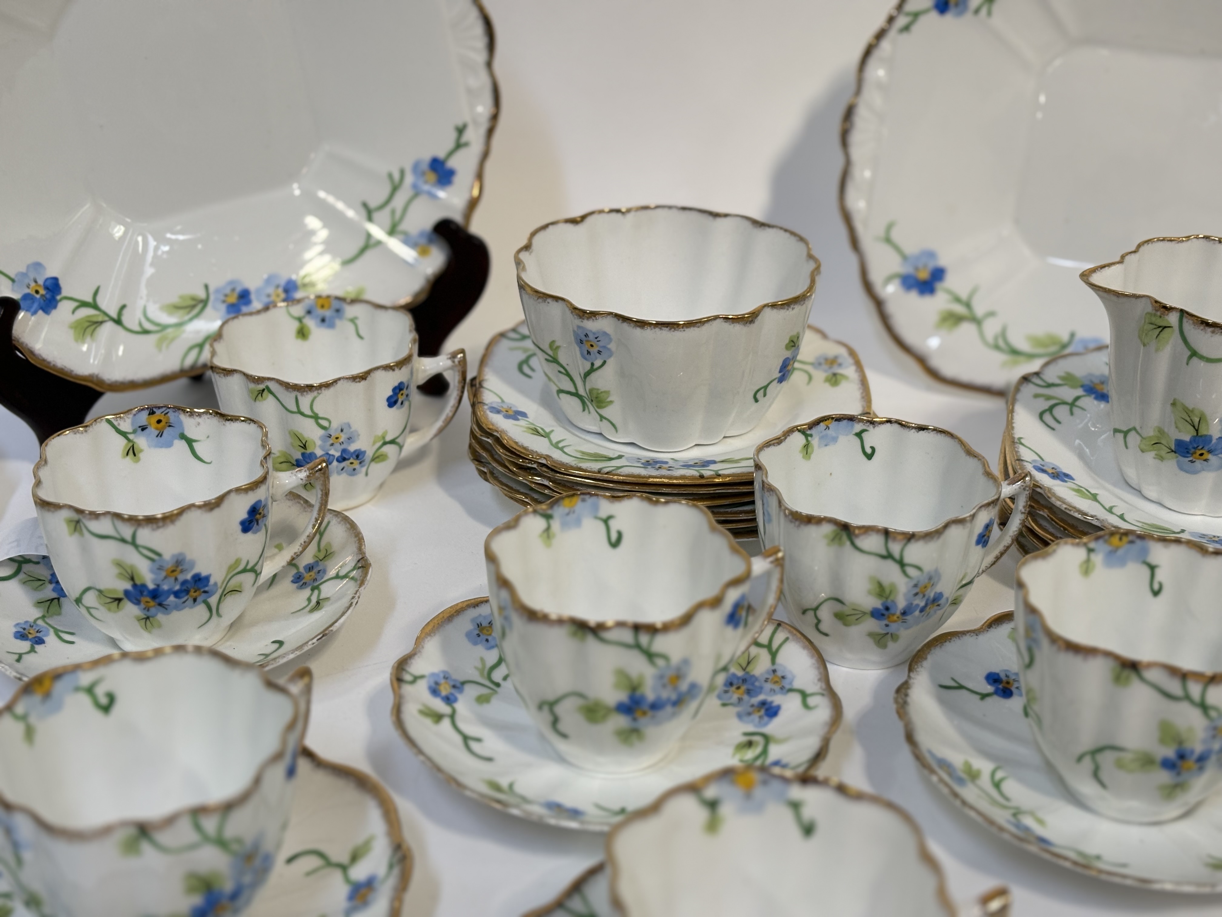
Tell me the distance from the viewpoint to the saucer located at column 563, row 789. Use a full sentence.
From the viewpoint of this photo, the saucer located at column 563, row 789 is 58.5 cm away.

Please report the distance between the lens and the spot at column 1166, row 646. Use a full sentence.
Along the camera's viewing axis, the spot at column 1166, row 646 is 61.2 cm out.

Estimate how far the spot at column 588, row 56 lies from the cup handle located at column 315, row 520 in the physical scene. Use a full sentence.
The distance of the cup handle located at column 315, row 520 from the spot at column 588, row 56 is about 33.6 cm.

